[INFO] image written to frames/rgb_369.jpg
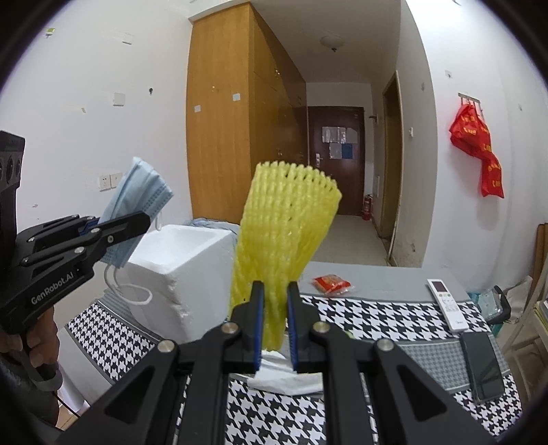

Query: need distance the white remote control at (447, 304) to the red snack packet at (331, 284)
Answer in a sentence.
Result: I'd say 27.6 centimeters.
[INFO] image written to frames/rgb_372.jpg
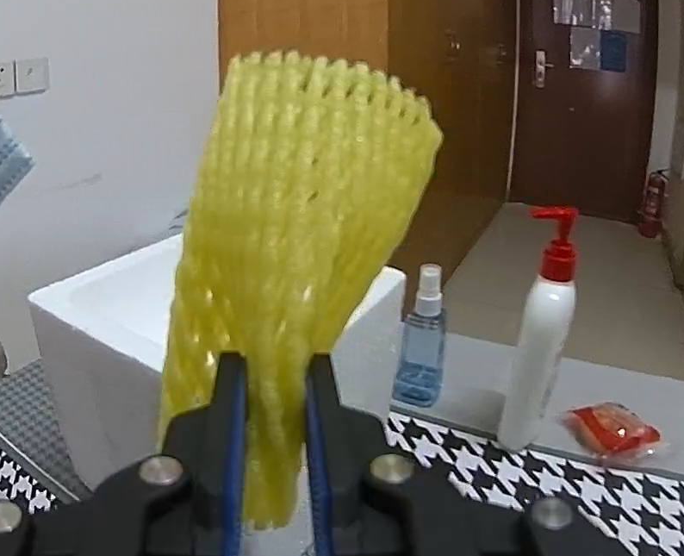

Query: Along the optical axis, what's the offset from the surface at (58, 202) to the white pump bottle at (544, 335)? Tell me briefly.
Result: -79.7 centimeters, approximately.
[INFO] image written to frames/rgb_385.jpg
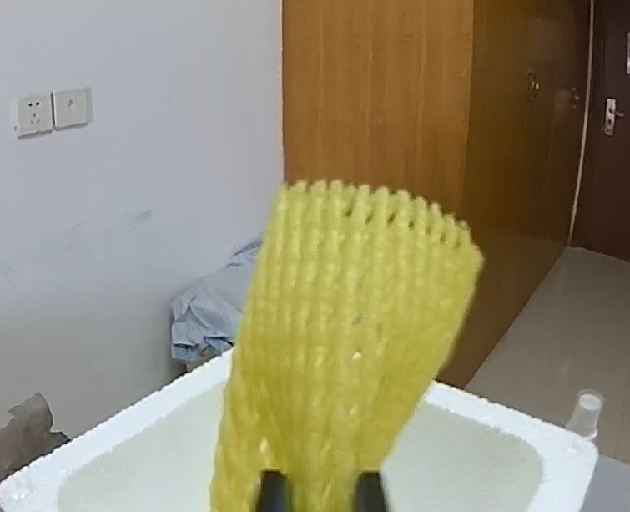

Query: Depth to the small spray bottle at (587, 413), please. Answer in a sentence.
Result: It's about 25.9 centimeters away.
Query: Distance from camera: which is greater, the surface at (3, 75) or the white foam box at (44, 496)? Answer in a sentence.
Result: The surface at (3, 75) is further.
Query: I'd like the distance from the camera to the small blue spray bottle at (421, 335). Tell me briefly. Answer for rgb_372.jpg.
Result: Maybe 45.0 centimeters.
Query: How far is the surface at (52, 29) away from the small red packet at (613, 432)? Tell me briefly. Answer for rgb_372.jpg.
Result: About 130.5 centimeters apart.
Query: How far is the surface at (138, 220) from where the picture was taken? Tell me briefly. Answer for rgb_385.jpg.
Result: Somewhere near 118.3 centimeters.
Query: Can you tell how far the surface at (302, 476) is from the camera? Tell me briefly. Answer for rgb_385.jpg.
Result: About 9.8 centimeters from the camera.
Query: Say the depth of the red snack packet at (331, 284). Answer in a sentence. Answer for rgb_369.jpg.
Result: It's about 43.6 centimeters away.
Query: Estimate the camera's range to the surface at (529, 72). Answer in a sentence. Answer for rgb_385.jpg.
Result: That's 165.4 centimeters.
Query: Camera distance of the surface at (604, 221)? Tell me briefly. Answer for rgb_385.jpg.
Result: Roughly 321.7 centimeters from the viewpoint.
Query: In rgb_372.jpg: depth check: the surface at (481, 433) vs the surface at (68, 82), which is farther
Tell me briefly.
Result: the surface at (68, 82)
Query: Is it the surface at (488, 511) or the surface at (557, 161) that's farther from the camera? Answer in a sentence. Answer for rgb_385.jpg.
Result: The surface at (557, 161) is farther.
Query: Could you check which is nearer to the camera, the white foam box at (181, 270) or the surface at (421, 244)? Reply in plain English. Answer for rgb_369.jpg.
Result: The white foam box at (181, 270), by the look of it.
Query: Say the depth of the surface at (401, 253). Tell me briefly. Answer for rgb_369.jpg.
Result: Estimated at 166.8 centimeters.
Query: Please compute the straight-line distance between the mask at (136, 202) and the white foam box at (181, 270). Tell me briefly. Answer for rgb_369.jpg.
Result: Around 14.2 centimeters.
